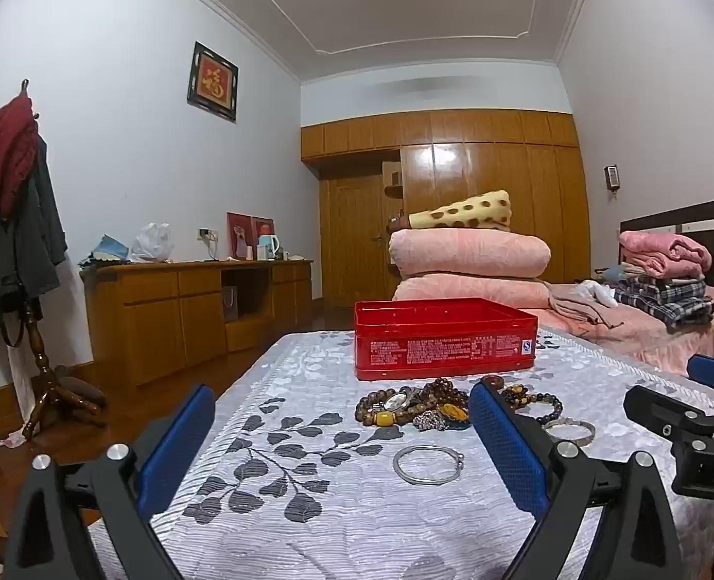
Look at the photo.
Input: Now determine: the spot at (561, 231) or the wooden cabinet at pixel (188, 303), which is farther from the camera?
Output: The spot at (561, 231).
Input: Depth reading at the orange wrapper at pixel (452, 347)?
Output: Not visible.
